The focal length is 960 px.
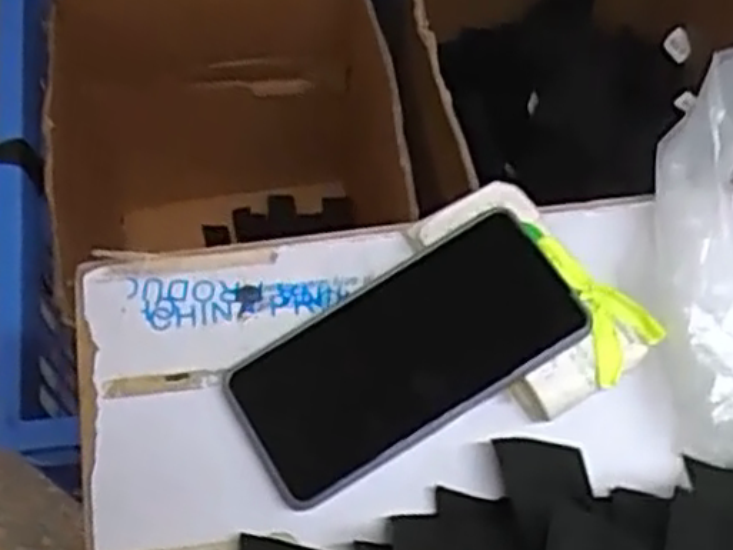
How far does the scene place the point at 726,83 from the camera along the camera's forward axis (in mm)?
482

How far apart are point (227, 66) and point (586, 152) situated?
412 millimetres

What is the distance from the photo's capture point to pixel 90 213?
49.15 inches

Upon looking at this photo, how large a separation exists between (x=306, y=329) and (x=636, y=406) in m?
0.160

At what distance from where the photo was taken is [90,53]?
1.103m

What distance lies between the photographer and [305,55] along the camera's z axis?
1088 mm

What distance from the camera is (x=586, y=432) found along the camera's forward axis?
1.504 ft

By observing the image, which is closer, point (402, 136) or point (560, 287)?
point (560, 287)

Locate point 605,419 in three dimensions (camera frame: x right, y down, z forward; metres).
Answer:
(0.112, 0.068, 0.457)

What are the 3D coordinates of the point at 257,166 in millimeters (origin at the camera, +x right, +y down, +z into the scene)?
(-139, -139, 1226)

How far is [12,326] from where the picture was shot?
754 mm

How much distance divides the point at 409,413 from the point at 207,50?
2.437 ft

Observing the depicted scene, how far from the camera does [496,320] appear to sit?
456 mm

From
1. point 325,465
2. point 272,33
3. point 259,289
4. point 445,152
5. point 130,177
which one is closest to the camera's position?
point 325,465

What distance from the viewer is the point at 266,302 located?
484 mm

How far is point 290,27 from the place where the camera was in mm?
1047

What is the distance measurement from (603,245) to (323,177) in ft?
2.331

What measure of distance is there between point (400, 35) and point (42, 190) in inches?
13.73

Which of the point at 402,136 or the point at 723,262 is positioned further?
the point at 402,136

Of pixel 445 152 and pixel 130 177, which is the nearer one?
pixel 445 152

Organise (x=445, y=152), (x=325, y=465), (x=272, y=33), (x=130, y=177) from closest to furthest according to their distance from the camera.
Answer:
(x=325, y=465) < (x=445, y=152) < (x=272, y=33) < (x=130, y=177)

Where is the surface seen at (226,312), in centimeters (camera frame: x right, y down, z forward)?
(-7.1, 1.9, 48.2)

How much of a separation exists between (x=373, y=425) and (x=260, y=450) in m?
0.055
